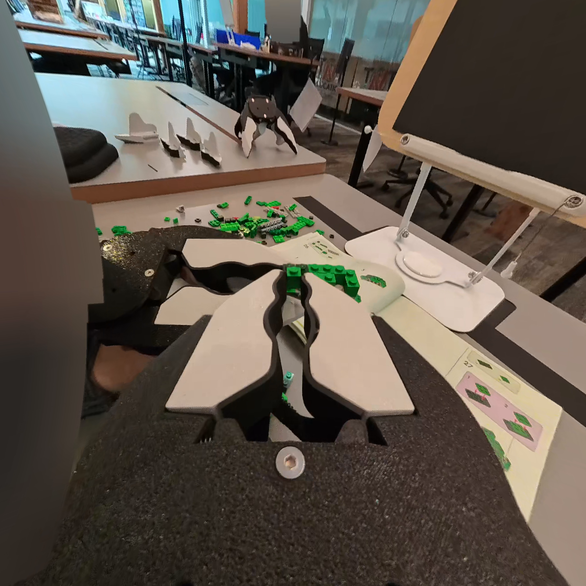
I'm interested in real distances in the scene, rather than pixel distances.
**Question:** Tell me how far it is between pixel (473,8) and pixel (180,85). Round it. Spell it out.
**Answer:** Fifty-eight inches.

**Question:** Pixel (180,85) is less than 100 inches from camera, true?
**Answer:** Yes.

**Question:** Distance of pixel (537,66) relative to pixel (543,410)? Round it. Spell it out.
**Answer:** Fourteen inches.

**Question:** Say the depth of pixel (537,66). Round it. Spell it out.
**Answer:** Nine inches.

